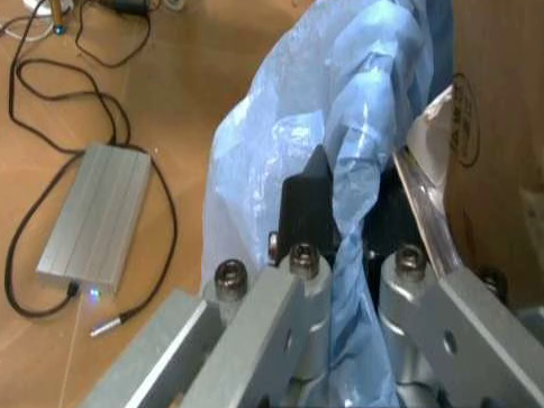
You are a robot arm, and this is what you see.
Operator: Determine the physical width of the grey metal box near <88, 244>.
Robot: 13.9cm
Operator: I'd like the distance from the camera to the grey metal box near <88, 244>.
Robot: 71.0cm
